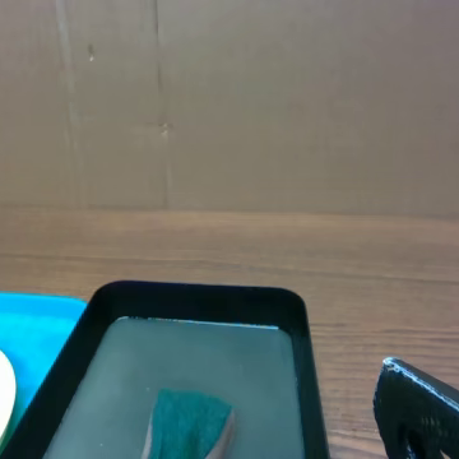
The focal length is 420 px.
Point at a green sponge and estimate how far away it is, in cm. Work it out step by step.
Position in the image: (191, 427)
Edge pixels: (151, 424), (233, 424)
Apparent span = 233 − 151 = 82 px
Physical span ≈ 5.3 cm
Depth = focal length × physical span ÷ apparent span = 420 × 5.3 ÷ 82 = 27.1 cm
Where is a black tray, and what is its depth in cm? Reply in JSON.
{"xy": [205, 304], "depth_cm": 38.4}
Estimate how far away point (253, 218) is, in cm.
60.3
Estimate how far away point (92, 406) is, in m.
0.31
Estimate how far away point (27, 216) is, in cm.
65.8
